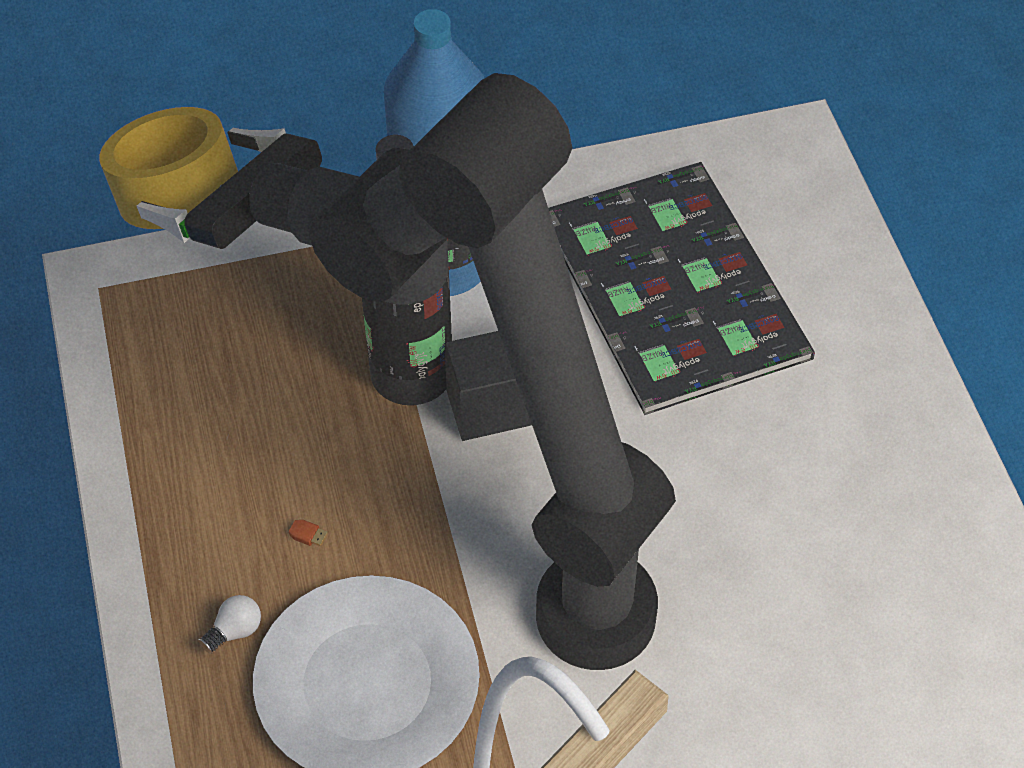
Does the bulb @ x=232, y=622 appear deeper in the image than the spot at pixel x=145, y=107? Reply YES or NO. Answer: NO
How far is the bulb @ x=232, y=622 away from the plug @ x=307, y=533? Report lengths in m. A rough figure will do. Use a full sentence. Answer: The Euclidean distance from the bulb @ x=232, y=622 to the plug @ x=307, y=533 measures 0.1 m.
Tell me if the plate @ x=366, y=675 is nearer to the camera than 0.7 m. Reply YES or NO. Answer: NO
